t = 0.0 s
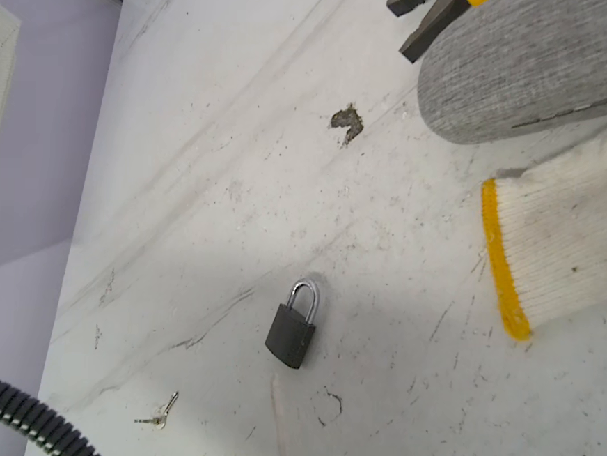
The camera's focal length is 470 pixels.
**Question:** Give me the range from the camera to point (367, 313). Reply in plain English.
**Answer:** The camera is 26.5 centimetres from point (367, 313).

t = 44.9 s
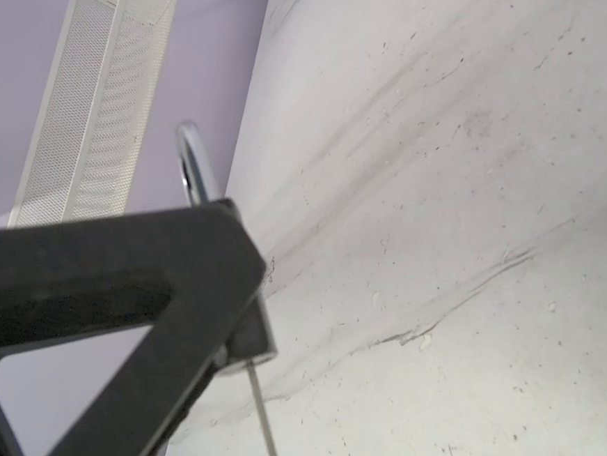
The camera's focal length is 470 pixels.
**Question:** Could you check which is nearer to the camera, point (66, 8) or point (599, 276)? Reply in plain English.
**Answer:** Point (599, 276), it seems.

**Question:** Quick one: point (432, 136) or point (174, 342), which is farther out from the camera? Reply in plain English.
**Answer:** That would be point (432, 136).

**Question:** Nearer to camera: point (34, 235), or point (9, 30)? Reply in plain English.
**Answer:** That's point (34, 235).

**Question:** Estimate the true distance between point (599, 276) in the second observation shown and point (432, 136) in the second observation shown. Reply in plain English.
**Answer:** About 14.5 centimetres apart.

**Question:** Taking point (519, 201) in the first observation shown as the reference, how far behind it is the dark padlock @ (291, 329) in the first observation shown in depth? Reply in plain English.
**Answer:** Estimated 8.0 centimetres.

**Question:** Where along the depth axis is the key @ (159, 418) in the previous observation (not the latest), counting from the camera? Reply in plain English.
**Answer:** I'd estimate 39.7 centimetres.

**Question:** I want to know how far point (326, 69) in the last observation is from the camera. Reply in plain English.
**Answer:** Close to 47.9 centimetres.

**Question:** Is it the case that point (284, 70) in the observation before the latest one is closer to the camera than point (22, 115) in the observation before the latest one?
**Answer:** yes

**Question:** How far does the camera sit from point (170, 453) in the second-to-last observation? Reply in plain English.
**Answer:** Maybe 37.4 centimetres.

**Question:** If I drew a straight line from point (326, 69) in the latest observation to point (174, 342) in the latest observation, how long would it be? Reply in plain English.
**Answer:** Around 44.0 centimetres.

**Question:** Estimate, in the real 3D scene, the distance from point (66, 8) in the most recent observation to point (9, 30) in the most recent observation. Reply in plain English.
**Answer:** Straight line: 7.0 centimetres.

